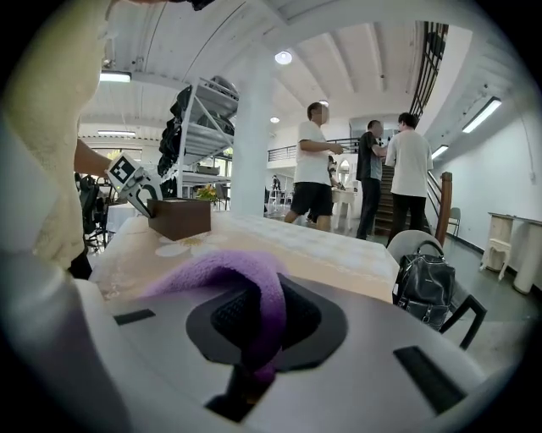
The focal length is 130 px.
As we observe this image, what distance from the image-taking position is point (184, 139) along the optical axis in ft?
2.617

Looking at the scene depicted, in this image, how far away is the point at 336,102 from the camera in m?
4.461

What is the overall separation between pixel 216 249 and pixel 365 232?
73.84 inches

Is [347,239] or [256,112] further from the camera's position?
[256,112]

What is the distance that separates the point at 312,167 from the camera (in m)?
1.147

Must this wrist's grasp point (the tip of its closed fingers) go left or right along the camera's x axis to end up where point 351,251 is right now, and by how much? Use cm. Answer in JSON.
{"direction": "right", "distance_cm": 20.3}

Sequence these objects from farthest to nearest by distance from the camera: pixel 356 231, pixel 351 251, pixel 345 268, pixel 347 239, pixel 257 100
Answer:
pixel 356 231
pixel 257 100
pixel 347 239
pixel 351 251
pixel 345 268

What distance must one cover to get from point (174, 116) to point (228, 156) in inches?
196.48

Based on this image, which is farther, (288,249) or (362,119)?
(362,119)

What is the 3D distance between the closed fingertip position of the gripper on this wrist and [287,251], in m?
0.181

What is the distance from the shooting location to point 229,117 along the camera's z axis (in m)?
1.385

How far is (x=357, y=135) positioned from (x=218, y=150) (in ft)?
20.529

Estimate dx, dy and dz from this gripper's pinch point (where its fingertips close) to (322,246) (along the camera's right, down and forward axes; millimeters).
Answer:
(139, 37, 206)

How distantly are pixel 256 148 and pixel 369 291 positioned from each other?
45.79 inches

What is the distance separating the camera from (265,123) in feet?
3.456

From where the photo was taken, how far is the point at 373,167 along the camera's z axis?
130.7 centimetres

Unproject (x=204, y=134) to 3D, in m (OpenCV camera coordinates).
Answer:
(-0.644, -0.753, 1.054)

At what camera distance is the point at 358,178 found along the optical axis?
1.513 meters

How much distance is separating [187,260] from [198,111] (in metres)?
1.560

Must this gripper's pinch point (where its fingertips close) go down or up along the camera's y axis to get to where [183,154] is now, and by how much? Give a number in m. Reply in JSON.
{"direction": "up", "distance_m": 0.488}

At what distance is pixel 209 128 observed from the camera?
3.192ft

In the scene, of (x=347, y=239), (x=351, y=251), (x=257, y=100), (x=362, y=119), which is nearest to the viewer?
(x=351, y=251)

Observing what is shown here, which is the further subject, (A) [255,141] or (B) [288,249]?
(A) [255,141]

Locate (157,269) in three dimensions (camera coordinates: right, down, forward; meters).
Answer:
(-0.185, 0.094, 0.157)

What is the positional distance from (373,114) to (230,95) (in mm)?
6648

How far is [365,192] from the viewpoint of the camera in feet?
4.730

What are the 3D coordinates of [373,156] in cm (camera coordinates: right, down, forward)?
(129.0, -69.9, 128.5)
